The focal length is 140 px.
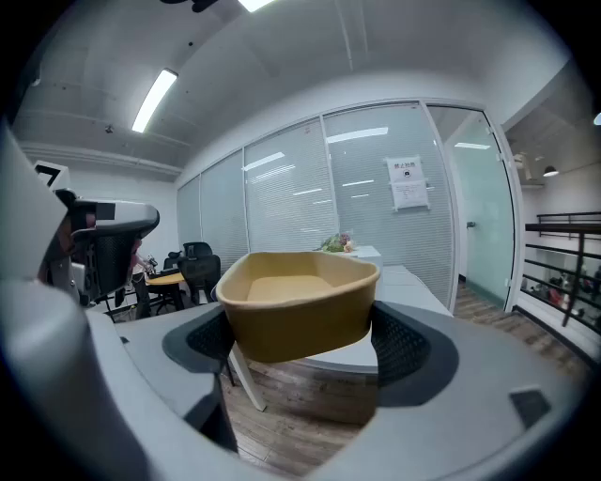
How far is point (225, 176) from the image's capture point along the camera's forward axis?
205.1 centimetres

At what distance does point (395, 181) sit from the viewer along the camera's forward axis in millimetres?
1163

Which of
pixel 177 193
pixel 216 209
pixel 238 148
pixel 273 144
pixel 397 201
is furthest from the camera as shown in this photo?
pixel 177 193

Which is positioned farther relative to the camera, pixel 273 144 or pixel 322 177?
pixel 273 144

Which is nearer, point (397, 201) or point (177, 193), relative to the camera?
point (397, 201)

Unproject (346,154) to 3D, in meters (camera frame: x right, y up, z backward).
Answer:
(0.457, 0.853, -1.325)

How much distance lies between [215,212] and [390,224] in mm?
2517

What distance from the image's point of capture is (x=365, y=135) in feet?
4.012

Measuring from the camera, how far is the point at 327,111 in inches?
52.31

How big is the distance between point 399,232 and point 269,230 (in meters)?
1.445

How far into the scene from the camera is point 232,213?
2013mm

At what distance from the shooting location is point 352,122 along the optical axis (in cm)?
125.7

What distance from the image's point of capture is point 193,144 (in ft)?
8.197

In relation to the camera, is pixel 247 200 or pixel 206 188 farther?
pixel 206 188

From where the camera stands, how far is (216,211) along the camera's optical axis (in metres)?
2.173

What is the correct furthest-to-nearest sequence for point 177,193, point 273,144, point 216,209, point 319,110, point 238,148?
point 177,193 > point 216,209 > point 238,148 > point 273,144 > point 319,110

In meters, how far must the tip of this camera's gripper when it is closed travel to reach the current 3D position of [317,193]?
1.486

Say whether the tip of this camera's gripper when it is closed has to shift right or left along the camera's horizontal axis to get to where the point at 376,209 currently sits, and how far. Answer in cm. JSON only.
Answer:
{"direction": "right", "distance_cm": 71.9}

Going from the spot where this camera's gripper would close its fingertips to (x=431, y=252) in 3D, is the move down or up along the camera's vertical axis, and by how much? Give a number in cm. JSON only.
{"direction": "down", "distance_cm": 9.6}

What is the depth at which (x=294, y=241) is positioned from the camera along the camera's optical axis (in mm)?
1642

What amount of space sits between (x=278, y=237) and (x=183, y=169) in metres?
3.216

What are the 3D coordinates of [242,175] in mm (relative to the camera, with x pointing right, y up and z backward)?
(-866, 898, -1899)

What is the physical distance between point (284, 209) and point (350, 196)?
0.770 meters

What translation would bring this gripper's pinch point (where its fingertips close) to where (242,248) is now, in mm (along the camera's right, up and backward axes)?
(-852, -120, -1863)

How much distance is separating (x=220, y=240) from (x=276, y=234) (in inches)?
44.85

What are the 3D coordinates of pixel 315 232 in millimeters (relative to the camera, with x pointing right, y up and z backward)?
(142, 44, -1536)

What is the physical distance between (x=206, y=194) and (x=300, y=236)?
204.7 centimetres
